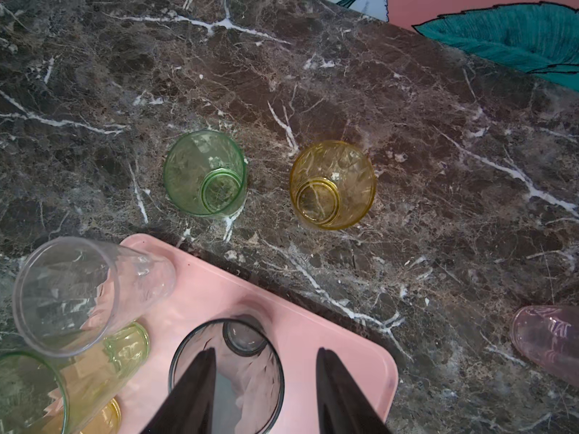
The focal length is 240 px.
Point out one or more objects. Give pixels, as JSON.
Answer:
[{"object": "pink glass", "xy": [558, 345]}, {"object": "short amber glass", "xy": [333, 183]}]

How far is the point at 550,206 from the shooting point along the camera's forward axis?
1.152 ft

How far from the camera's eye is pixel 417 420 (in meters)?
0.30

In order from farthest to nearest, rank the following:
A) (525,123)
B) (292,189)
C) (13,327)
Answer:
(525,123)
(13,327)
(292,189)

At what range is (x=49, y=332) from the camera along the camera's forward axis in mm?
171

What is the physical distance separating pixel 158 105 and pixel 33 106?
19.1 centimetres

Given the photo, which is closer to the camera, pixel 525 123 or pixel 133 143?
pixel 133 143

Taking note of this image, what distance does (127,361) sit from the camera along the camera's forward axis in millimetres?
240

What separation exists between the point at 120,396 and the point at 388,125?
485mm

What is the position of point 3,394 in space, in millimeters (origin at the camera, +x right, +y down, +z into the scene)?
(-207, 119, 151)

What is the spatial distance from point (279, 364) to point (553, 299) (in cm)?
37.0

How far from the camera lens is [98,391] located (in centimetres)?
19.0

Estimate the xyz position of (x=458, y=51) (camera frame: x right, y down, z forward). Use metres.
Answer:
(0.231, -0.215, 0.374)

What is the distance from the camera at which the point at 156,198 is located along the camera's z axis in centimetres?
32.3

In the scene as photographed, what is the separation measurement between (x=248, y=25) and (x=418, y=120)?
0.28 meters

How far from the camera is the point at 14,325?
28.8cm

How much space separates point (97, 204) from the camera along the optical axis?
1.038 ft
